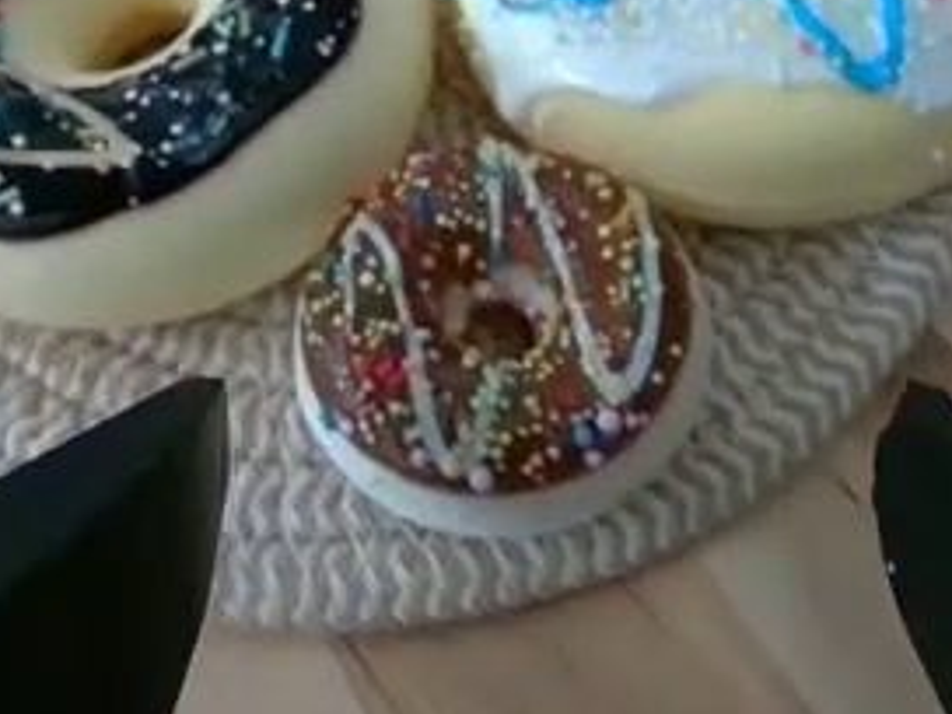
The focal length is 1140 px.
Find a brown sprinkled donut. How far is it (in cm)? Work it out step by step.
Location: (502, 313)
Opposite edges: (378, 503), (629, 188)
Apparent span = sqrt((629 - 378)^2 + (503 - 188)^2) = 403 px
Actual span ≈ 4.4 cm
Distance from the camera = focal length * actual span / apparent span = 1140 * 4.4 / 403 = 12.4 cm
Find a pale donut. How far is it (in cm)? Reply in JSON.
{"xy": [782, 75], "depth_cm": 12.5}
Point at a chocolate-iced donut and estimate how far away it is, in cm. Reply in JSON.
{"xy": [222, 68], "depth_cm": 13.7}
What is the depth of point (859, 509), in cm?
13.5
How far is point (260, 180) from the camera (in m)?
0.132
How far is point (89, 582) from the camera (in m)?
0.074
